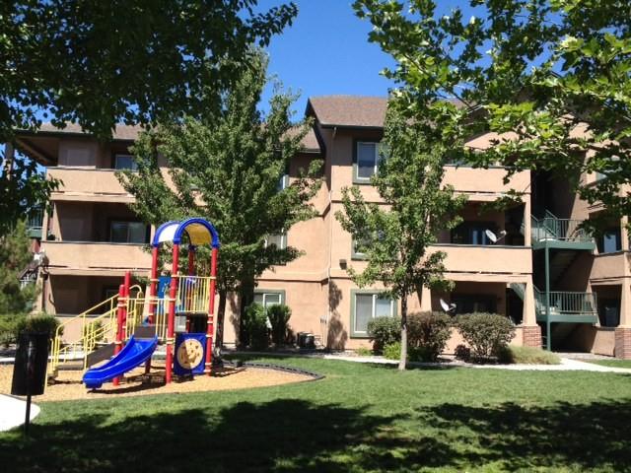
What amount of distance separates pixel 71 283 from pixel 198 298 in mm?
11681

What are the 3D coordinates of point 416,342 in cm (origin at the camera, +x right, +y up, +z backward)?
(347, -364, -1970)

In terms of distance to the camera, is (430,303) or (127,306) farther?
(430,303)

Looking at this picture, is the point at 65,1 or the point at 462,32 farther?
the point at 462,32

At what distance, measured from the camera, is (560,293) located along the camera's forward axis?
24078mm

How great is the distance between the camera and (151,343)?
492 inches

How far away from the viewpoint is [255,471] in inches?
230

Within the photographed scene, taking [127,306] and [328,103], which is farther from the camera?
[328,103]

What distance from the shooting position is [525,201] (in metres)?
22.5

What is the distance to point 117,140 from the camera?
2422 cm

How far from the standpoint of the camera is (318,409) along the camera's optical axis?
30.5 ft

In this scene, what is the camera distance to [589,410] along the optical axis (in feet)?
32.4

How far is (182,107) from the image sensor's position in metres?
6.78

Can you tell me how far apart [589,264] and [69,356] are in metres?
21.0

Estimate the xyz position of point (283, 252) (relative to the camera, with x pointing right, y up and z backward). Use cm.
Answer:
(-101, -51, -1802)

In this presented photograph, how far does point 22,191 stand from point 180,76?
2.07 m

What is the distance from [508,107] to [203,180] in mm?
11824

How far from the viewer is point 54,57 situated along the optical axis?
19.6ft

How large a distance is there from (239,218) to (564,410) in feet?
31.6

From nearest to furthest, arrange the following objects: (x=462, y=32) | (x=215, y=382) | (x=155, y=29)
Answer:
(x=155, y=29)
(x=462, y=32)
(x=215, y=382)

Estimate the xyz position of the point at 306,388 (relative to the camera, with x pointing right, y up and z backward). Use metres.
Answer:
(-0.19, -3.08, -11.61)

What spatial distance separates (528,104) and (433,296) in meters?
17.1

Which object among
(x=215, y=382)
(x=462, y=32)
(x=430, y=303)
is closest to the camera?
(x=462, y=32)
